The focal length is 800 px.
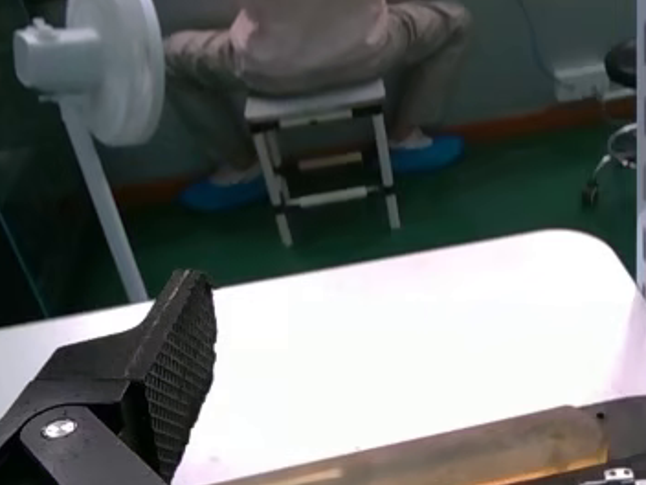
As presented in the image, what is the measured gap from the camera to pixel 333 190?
2299 millimetres

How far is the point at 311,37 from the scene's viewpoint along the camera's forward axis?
2.030 metres

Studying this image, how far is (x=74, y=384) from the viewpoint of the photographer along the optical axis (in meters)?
0.117

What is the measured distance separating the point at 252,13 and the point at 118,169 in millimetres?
809

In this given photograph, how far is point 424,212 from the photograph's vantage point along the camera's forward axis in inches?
90.50

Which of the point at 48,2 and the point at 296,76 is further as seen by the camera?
the point at 48,2

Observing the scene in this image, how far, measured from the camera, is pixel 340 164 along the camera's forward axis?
2.376 m

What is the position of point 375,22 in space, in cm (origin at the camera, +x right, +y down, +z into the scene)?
(13.7, -55.7, 204.0)

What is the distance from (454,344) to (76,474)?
0.488 m

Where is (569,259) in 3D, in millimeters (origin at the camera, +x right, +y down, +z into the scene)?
(200, 14, 628)

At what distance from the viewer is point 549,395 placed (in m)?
0.502

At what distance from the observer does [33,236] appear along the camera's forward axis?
1.979 metres

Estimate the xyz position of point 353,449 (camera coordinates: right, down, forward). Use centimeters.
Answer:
(2.0, 12.8, 49.6)

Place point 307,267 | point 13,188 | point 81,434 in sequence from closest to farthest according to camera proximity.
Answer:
point 81,434
point 13,188
point 307,267

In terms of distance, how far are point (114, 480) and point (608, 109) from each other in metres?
2.671

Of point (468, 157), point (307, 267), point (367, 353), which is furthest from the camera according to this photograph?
point (468, 157)

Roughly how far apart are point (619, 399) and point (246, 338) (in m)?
0.278

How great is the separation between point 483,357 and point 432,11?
5.934 ft

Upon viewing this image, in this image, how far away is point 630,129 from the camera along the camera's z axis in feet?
7.542

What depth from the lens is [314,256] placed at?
2206mm

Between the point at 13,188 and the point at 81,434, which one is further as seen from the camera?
the point at 13,188

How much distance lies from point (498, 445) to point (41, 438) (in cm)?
37.2

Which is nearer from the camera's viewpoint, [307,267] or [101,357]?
[101,357]
